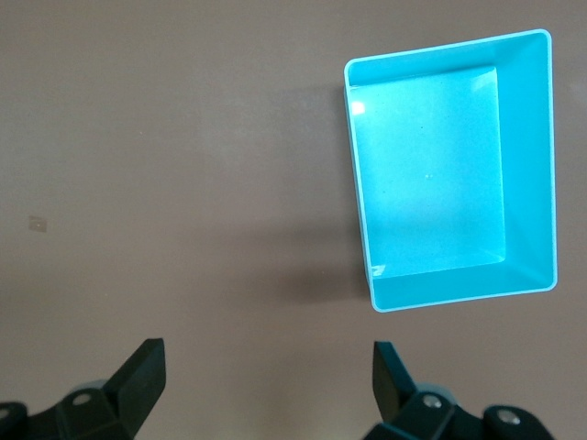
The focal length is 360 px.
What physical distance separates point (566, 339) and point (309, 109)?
0.551m

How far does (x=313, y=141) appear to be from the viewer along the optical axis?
53.0 centimetres

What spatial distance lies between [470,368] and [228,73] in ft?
1.984

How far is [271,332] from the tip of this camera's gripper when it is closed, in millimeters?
438

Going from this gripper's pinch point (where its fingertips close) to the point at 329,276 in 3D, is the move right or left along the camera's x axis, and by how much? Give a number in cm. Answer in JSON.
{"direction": "right", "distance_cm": 6.4}

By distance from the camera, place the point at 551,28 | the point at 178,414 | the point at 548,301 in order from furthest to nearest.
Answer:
the point at 178,414
the point at 548,301
the point at 551,28

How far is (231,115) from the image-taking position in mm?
527

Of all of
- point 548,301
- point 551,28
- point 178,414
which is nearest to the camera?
point 551,28

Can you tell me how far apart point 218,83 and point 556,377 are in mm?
715

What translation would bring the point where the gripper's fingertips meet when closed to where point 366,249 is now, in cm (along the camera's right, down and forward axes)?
(10.1, -2.3, 29.2)

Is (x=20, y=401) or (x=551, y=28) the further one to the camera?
(x=20, y=401)

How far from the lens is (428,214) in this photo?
54.2cm

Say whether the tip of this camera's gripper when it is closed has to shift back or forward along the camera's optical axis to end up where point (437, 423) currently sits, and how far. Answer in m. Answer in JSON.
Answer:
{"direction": "back", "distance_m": 0.069}

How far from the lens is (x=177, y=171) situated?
54.4 cm

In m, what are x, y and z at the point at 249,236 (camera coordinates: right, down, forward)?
(-0.072, 0.023, 0.557)

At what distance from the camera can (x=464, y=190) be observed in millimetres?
534

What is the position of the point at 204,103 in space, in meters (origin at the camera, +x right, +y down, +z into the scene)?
(-0.135, -0.176, 0.525)

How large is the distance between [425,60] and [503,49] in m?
0.103

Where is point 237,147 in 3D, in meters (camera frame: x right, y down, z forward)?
(-0.089, -0.112, 0.535)

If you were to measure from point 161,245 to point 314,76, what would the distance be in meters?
0.349

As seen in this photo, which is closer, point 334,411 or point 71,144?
point 71,144

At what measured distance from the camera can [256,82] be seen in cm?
51.8

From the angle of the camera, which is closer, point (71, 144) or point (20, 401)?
point (71, 144)

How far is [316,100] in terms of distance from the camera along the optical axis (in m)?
0.520

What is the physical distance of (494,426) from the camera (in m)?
0.093

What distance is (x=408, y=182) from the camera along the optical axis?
1.756 feet

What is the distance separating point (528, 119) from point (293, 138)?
313mm
